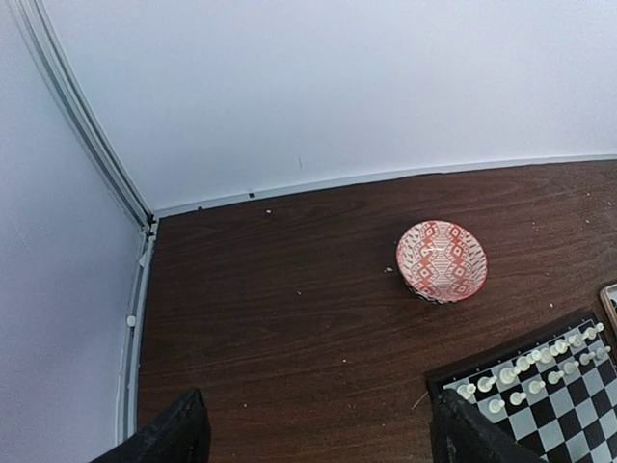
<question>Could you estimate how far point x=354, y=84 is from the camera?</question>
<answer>43.4 centimetres</answer>
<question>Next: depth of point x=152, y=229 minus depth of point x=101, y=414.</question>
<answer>20.4 centimetres</answer>
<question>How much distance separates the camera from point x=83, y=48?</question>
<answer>30.7 centimetres</answer>
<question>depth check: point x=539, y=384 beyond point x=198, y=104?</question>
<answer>nope</answer>
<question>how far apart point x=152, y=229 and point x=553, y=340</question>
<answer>66.0 centimetres</answer>
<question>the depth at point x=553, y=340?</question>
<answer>33.4 centimetres</answer>
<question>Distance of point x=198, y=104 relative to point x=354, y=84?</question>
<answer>22.9 centimetres</answer>
